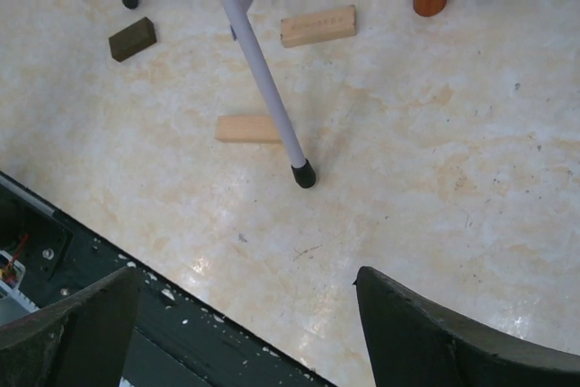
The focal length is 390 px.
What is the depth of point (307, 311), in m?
0.37
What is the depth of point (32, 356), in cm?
7.6
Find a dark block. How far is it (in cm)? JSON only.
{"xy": [134, 40], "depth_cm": 47.4}
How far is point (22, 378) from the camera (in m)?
0.07
